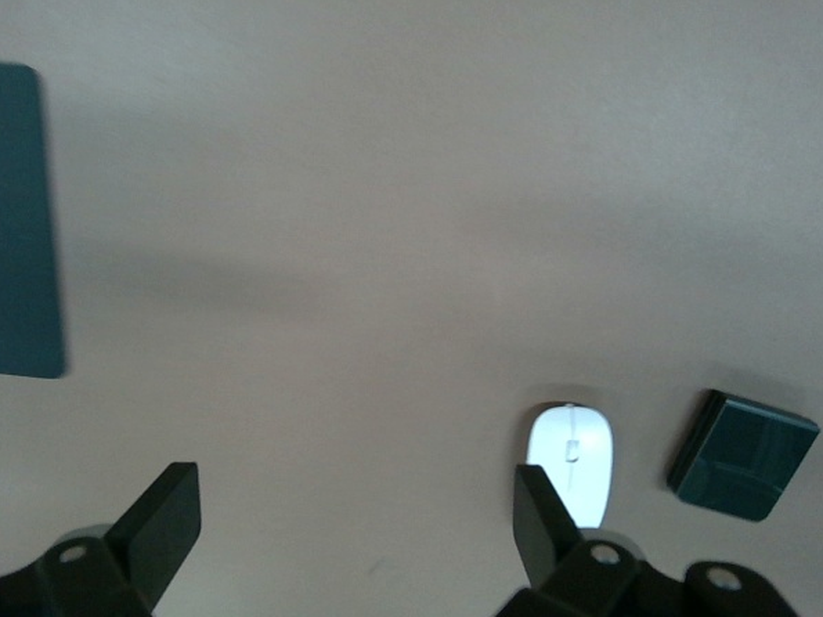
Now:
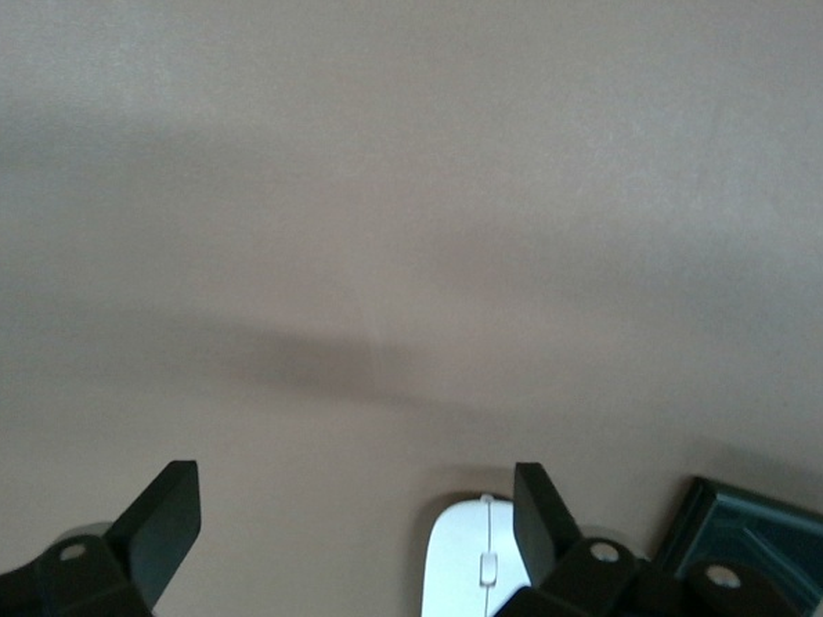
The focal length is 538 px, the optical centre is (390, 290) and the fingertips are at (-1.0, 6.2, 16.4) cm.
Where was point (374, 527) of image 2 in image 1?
[491, 427]
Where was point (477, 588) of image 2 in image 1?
[565, 463]
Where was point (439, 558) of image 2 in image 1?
[539, 444]
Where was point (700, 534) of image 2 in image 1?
[714, 426]
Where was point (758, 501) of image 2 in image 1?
[756, 405]
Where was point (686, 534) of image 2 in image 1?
[705, 427]
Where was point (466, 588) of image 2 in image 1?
[558, 463]
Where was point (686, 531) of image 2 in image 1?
[705, 425]
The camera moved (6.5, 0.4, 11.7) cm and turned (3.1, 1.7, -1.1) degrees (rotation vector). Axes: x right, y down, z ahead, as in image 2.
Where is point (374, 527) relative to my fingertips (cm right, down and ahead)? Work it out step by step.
Same point in image 1: (491, 427)
Lens distortion: small
With the camera's turn undone = (491, 427) rotated by (-3.1, -1.7, 1.1) degrees = (473, 459)
Shift in x = 473 − 374 = 99 px
Pixels from centre = 473 − 390 = 83 px
Depth = (focal length × move right − pixels from centre × move ahead) / shift = (538 × 6.5 − 83 × 11.7) / 99 = (3497 − 971.1) / 99 = 2525.9 / 99 = 25.5 cm
Right of the camera = (x − centre x) × depth / focal length = (374 − 390) × 25.5 / 538 = -0.8 cm
Down from the camera = (y − centre y) × depth / focal length = (527 − 290) × 25.5 / 538 = 11.2 cm
Offset = (right, down, depth) − fingertips = (-0.8, 11.2, 25.5) − (-1.0, 6.2, 16.4) = (0.2, 5.0, 9.1) cm
Would closing now pinch that exact spot? no
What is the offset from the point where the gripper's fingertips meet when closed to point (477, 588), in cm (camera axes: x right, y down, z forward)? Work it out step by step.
Same point in image 1: (565, 463)
Lens distortion: small
With the camera's turn undone = (565, 463) rotated by (-3.1, -1.7, 1.1) degrees = (547, 497)
Shift in y = 497 − 588 = -91 px
Pixels from centre = 497 − 290 = 207 px
Depth = (focal length × move down − pixels from centre × move ahead) / shift = (538 × 0.4 − 207 × 11.7) / (-91) = (215.2 − 2421.9) / (-91) = -2206.7 / (-91) = 24.2 cm
Right of the camera = (x − centre x) × depth / focal length = (477 − 390) × 24.2 / 538 = 3.9 cm
Down from the camera = (y − centre y) × depth / focal length = (588 − 290) × 24.2 / 538 = 13.4 cm
Offset = (right, down, depth) − fingertips = (3.9, 13.4, 24.2) − (-1.0, 6.2, 16.4) = (4.9, 7.2, 7.8) cm
Would closing now pinch that exact spot? no
